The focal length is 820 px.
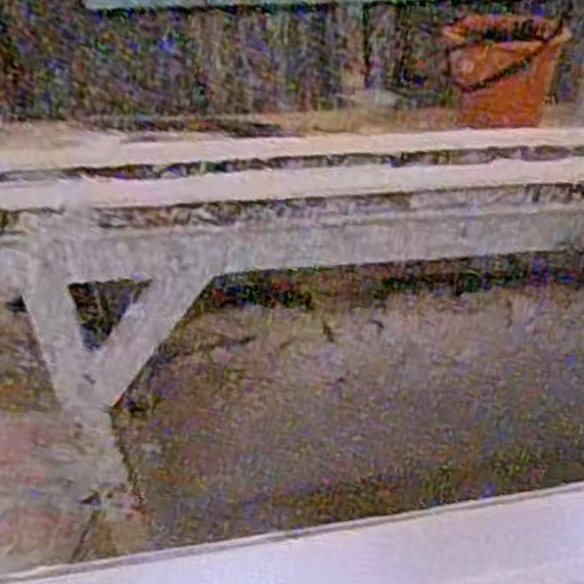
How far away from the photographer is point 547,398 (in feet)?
7.574

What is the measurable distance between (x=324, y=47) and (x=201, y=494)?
1.179 metres

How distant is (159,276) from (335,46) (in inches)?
41.34

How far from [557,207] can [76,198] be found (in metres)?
0.821

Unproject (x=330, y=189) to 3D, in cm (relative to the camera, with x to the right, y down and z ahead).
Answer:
(7.5, -17.3, 148.4)

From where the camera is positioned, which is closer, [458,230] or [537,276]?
[458,230]

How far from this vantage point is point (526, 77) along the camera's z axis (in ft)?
5.881

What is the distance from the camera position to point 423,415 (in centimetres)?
238.8

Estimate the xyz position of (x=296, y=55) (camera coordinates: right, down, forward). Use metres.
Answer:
(0.027, -0.591, 2.243)

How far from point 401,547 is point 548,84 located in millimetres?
1367

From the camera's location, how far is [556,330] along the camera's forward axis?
2291mm

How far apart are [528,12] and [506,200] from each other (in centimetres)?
59.5

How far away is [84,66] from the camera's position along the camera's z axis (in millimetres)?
2188

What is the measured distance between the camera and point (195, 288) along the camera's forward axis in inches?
57.12

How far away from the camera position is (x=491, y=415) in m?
2.346

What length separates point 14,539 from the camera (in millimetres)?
1911

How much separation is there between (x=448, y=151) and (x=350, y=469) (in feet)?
3.857

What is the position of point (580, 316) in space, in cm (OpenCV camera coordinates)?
(83.3, 6.8, 228.3)

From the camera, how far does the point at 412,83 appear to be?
7.298 feet

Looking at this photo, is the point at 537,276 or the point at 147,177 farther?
the point at 537,276
